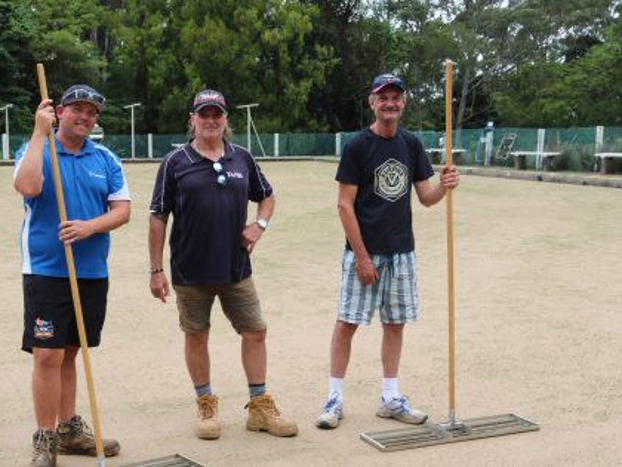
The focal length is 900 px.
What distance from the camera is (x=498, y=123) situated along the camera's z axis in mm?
57806

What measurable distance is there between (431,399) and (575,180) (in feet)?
64.5

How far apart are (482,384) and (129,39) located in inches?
1892

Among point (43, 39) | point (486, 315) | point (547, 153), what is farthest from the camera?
point (43, 39)

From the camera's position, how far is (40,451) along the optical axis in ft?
13.1

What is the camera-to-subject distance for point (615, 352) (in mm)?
6164

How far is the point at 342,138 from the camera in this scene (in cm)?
4728

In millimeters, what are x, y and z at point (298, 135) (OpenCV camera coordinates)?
(-679, -5243, 48259)

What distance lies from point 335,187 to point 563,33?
126 ft

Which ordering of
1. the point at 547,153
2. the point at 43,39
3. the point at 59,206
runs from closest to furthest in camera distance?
1. the point at 59,206
2. the point at 547,153
3. the point at 43,39

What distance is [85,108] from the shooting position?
4073 millimetres

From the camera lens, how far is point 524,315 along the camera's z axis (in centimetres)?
729

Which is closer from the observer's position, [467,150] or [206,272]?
[206,272]

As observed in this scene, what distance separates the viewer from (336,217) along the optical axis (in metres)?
14.9

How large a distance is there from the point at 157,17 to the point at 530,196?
35.2 meters

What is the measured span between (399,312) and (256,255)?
5.84 meters

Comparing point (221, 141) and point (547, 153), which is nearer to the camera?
point (221, 141)

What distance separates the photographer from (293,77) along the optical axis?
51656 millimetres

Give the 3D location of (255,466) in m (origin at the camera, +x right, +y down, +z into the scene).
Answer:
(-0.26, 1.07, 4.14)

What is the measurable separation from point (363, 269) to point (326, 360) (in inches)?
58.0

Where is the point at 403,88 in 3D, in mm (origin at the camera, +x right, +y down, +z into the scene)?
(467, -734, 4568)

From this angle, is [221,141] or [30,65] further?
[30,65]

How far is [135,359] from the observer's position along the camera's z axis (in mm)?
5999
